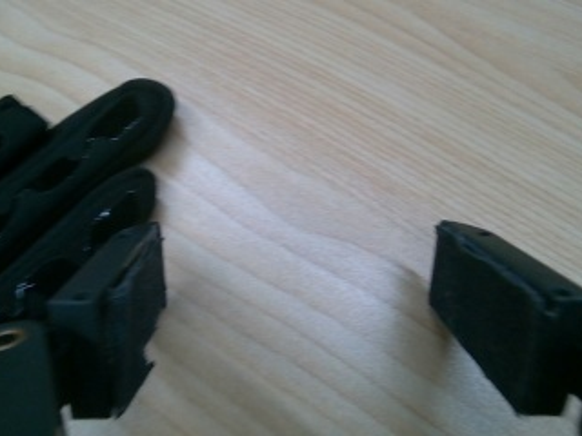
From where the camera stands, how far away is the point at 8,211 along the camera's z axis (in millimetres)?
96

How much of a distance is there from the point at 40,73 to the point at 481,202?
0.528 feet

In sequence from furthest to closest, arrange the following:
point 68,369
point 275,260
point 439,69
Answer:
point 439,69 > point 275,260 > point 68,369

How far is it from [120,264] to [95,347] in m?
0.02

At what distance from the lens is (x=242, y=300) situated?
0.10m

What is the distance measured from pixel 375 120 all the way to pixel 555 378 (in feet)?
0.32

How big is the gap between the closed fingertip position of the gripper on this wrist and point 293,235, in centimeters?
0.3

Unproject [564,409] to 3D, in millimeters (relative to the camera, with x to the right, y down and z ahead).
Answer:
(43, 31, 66)

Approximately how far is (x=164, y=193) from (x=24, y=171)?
0.04 meters

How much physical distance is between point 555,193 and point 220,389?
11.6 centimetres

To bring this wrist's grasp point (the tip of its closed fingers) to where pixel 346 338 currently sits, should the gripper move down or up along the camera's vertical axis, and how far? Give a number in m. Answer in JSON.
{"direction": "down", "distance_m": 0.024}

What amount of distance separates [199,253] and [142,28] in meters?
0.11

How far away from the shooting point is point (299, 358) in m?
0.10

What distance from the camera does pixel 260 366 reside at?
0.10 m

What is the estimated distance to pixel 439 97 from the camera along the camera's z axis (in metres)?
0.15

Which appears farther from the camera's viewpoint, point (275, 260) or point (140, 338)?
point (275, 260)

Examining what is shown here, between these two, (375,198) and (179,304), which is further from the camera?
(375,198)

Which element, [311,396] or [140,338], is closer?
[140,338]

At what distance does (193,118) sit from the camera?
135 mm

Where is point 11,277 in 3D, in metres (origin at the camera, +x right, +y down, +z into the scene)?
(-0.067, 0.014, 0.090)

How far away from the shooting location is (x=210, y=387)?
9.4 centimetres

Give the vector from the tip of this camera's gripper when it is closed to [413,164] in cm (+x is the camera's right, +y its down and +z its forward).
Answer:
(3.9, -2.4, 1.8)

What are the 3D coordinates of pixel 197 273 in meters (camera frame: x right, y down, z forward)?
(-0.026, 0.015, 0.108)

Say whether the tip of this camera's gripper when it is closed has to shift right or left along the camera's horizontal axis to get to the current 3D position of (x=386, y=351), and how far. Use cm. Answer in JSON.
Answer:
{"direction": "right", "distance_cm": 2.3}

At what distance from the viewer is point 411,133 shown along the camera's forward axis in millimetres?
137

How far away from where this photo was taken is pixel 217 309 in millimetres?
103

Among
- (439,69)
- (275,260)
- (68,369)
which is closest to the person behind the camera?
(68,369)
